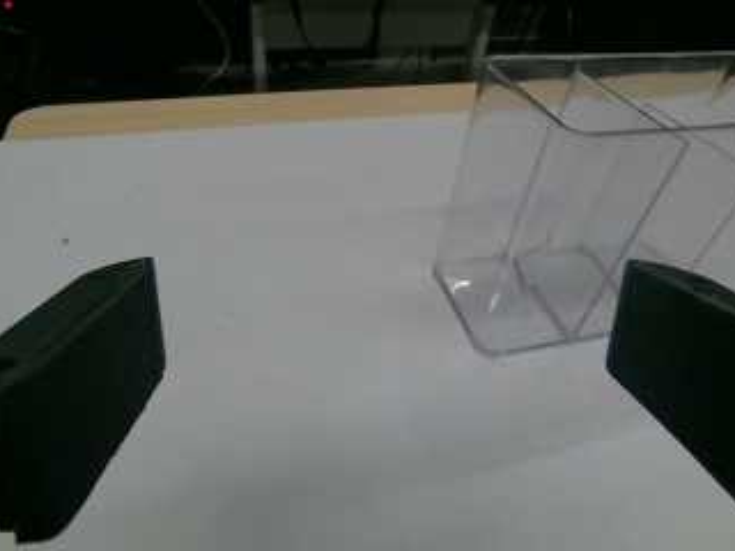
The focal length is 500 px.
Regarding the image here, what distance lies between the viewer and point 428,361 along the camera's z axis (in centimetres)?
21.4

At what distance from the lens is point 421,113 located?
44.0cm

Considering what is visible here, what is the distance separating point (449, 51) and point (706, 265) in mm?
1635

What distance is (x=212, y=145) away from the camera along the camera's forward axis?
1.074ft

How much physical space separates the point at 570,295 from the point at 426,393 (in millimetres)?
94

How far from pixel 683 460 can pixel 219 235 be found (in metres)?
0.229

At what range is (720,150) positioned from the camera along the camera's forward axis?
8.18 inches

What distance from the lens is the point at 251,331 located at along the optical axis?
21.4 centimetres

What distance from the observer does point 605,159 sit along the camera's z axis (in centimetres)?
20.1

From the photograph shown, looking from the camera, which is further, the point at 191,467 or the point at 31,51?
the point at 31,51

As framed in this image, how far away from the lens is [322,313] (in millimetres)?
227

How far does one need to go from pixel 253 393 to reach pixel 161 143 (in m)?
0.208

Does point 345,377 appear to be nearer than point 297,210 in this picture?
Yes

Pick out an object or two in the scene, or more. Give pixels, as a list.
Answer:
- organizer (602,216)

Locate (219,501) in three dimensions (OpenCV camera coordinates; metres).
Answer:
(-0.048, 0.073, 0.159)

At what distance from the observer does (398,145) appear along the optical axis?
1.174 feet

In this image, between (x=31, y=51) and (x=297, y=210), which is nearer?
(x=297, y=210)

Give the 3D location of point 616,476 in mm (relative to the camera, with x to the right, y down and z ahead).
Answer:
(91, 74, 184)
